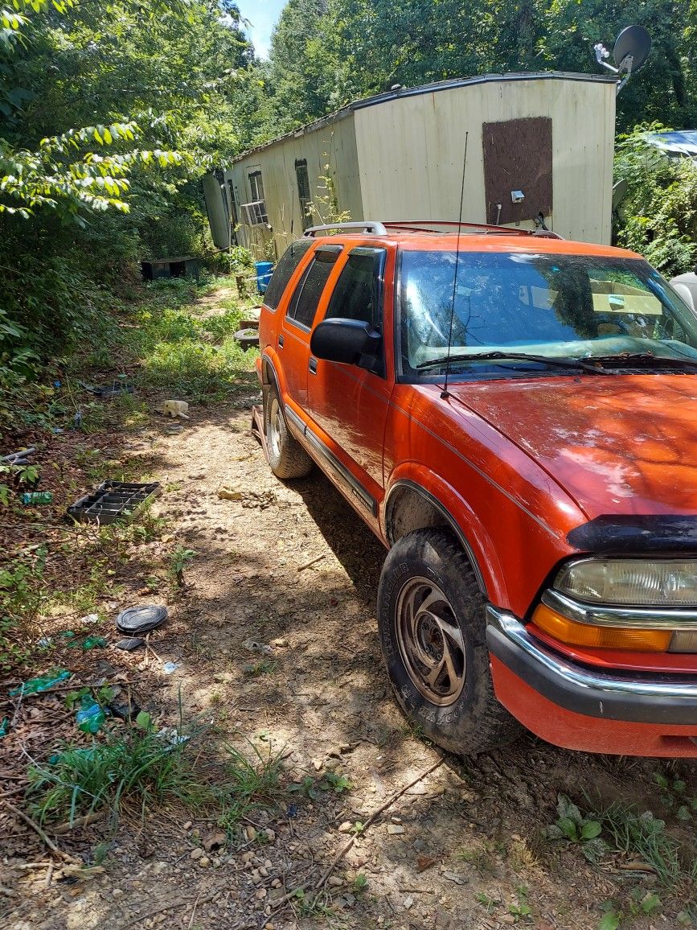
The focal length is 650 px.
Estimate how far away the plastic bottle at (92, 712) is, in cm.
280.9
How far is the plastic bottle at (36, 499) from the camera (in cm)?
499.2
